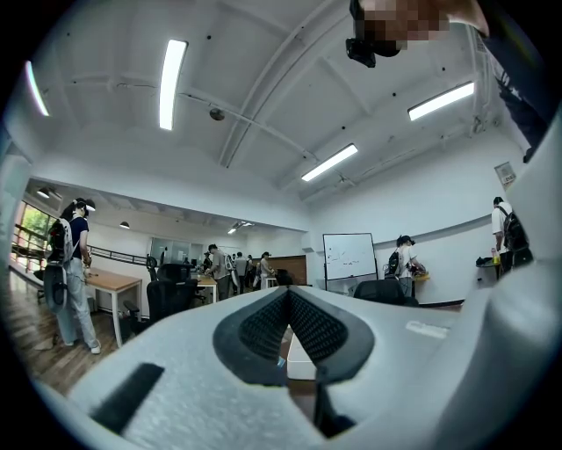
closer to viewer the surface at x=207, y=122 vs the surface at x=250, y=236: the surface at x=207, y=122
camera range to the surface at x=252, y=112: 5.9 ft
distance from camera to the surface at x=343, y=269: 7.7 ft
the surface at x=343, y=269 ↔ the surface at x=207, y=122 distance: 12.3 ft
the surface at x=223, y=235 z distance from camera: 16.7 ft
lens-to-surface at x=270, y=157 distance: 9.2 ft
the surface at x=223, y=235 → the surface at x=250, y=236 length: 3.9 ft
